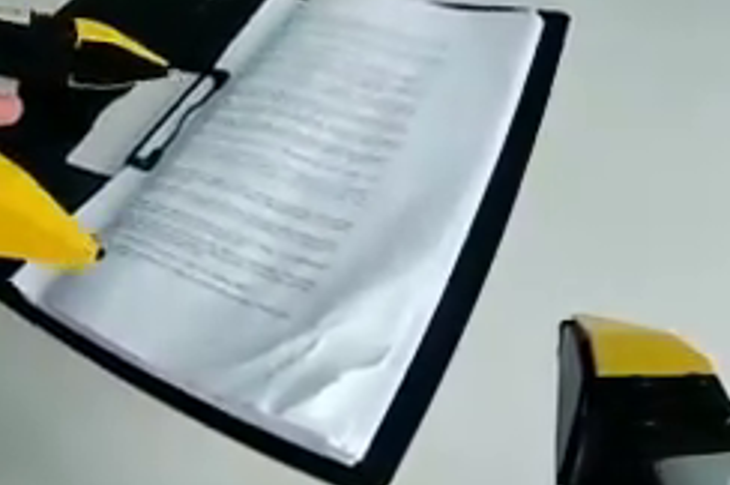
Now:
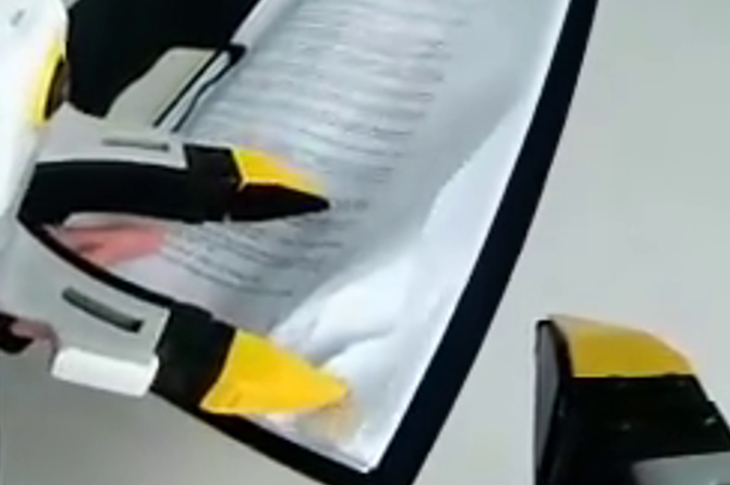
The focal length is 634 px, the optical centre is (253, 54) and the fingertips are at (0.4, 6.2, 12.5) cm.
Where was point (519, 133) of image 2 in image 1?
[487, 166]
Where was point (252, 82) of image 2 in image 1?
[237, 106]
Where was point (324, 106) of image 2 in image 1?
[306, 131]
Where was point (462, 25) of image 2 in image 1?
[436, 64]
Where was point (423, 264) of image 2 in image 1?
[399, 286]
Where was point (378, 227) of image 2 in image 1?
[356, 247]
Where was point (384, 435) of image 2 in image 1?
[367, 432]
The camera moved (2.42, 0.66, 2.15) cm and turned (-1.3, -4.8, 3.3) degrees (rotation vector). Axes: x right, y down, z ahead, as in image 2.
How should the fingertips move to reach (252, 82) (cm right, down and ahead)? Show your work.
In image 1: (237, 106)
Lens distortion: small
With the camera's turn undone = (237, 106) rotated by (1.3, 4.8, -3.3) degrees = (293, 91)
Disparity in x = 293 − 252 = 41 px
Pixels from centre = 293 − 253 = 40 px
Depth = (focal length × move right − pixels from centre × move ahead) / disparity = (634 × 2.42 − 40 × 2.15) / 41 = (1534.28 − 86) / 41 = 1448.28 / 41 = 35.3 cm
Right of the camera = (x − centre x) × depth / focal length = (252 − 253) × 35.3 / 634 = -0.1 cm
Down from the camera = (y − centre y) × depth / focal length = (82 − 54) × 35.3 / 634 = 1.6 cm
From the fingertips = (right, down, depth) − fingertips = (-0.1, 1.6, 35.3) − (0.4, 6.2, 12.5) = (-0.5, -4.6, 22.8) cm
Between the fingers? no
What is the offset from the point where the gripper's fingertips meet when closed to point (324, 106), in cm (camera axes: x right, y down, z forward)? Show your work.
In image 1: (306, 131)
Lens distortion: small
With the camera's turn undone = (306, 131) rotated by (1.3, 4.8, -3.3) degrees = (364, 112)
Disparity in x = 364 − 324 = 40 px
Pixels from centre = 364 − 253 = 111 px
Depth = (focal length × move right − pixels from centre × move ahead) / disparity = (634 × 2.42 − 111 × 2.15) / 40 = (1534.28 − 238.65) / 40 = 1295.63 / 40 = 32.4 cm
Right of the camera = (x − centre x) × depth / focal length = (324 − 253) × 32.4 / 634 = 3.6 cm
Down from the camera = (y − centre y) × depth / focal length = (106 − 54) × 32.4 / 634 = 2.7 cm
From the fingertips = (right, down, depth) − fingertips = (3.6, 2.7, 32.4) − (0.4, 6.2, 12.5) = (3.2, -3.5, 19.9) cm
Between the fingers? no
